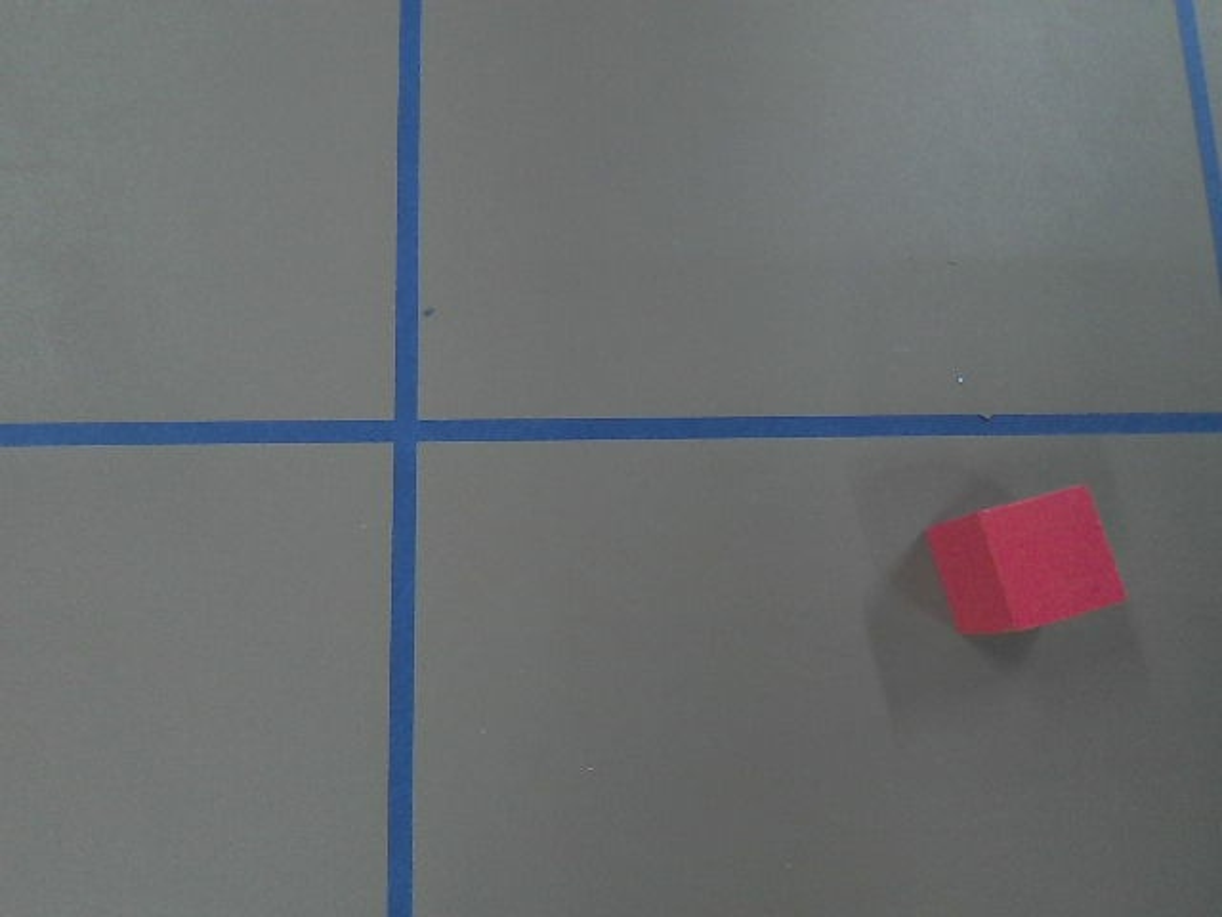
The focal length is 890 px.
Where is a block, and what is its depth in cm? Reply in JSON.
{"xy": [1024, 564], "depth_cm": 35.3}
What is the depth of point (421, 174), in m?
0.416
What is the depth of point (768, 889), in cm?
37.3
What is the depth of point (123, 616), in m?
0.372
